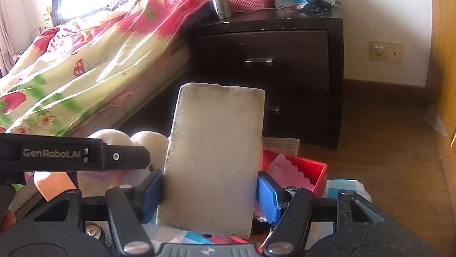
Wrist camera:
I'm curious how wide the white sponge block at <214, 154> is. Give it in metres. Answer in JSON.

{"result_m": 0.048}

